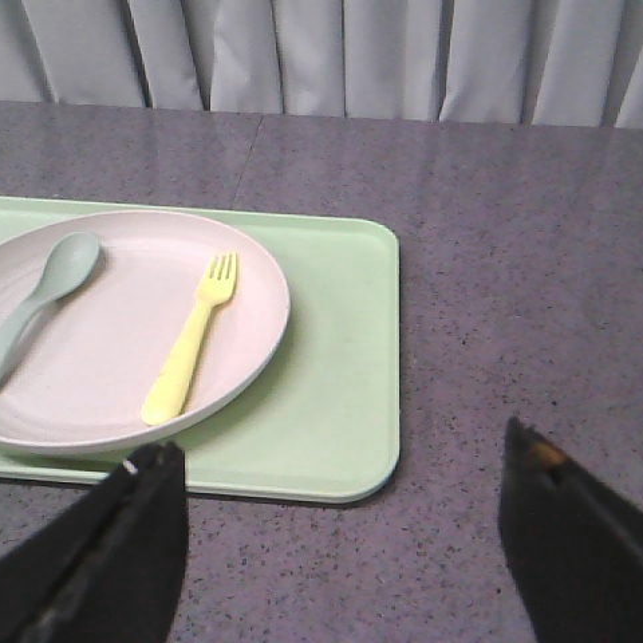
how far till the fingertips are even with the teal spoon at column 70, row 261
(in centimetres) Answer in a sentence. -> The forward offset of the teal spoon from the gripper's fingertips along the gripper's axis is 35 cm.
Distance from the jaw tips to the plate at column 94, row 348 along the approach axis? (in centimetres) Answer in a sentence. -> Only counting the approach direction, the plate is forward of the fingertip plane by 29 cm.
What's the depth of the fork in this frame? (in centimetres) Answer in a sentence. -> In camera coordinates, the fork has a depth of 38 cm.
How far is the light-green tray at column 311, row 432 from where the fingertips are? (in centimetres) Answer in a sentence. -> The gap between the jaw tips and the light-green tray is about 26 cm.
Relative to the gripper, how far over to the left or right is the plate? (in centimetres) Answer in a sentence. -> The sideways correction needed to align the end effector with the plate is 15 cm left.
Relative to the gripper, is the teal spoon on the left? -> yes
